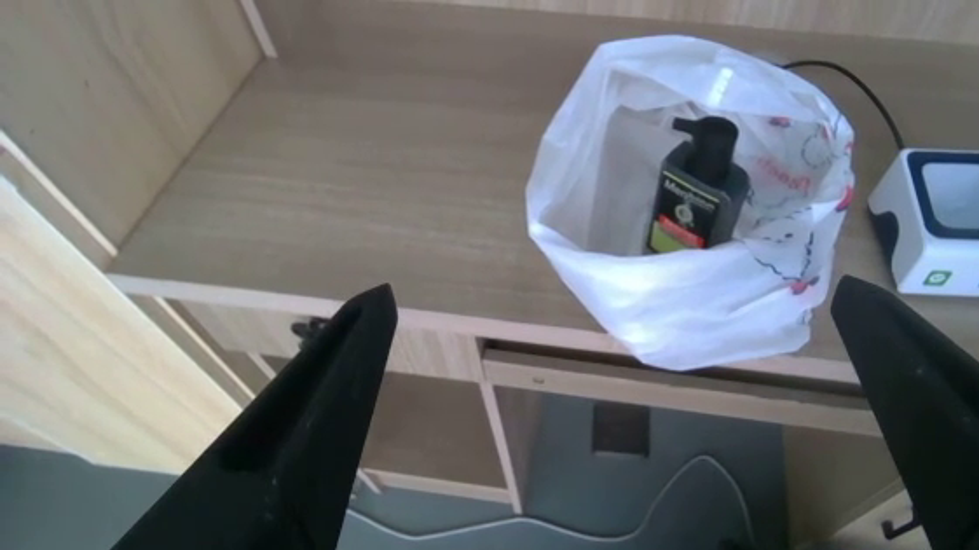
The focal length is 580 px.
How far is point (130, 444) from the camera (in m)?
0.956
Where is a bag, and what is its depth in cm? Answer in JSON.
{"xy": [707, 306], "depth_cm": 39.9}
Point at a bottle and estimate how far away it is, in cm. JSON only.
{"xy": [704, 191], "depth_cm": 42.3}
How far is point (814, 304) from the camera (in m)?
0.435
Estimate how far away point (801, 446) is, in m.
1.033
